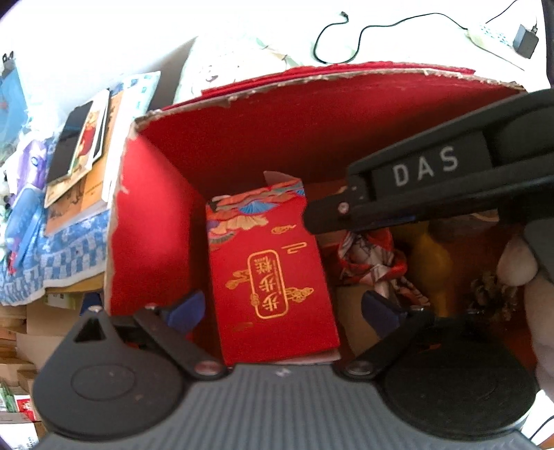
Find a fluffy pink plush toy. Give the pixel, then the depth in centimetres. I don't see any fluffy pink plush toy in this image.
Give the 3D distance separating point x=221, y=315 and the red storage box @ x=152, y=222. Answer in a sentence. I get 7 centimeters.
